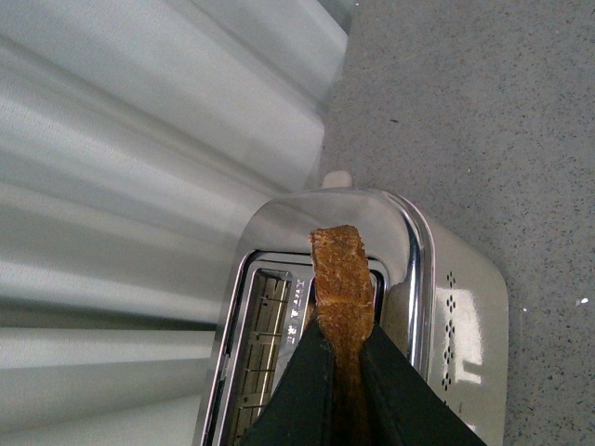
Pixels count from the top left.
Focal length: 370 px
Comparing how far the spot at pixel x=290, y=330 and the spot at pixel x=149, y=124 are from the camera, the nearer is the spot at pixel x=290, y=330.
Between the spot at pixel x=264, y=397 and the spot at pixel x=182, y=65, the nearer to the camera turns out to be the spot at pixel x=264, y=397.
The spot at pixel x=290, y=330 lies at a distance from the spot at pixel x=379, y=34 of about 17.2 inches.
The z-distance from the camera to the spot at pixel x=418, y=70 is 17.2 inches.
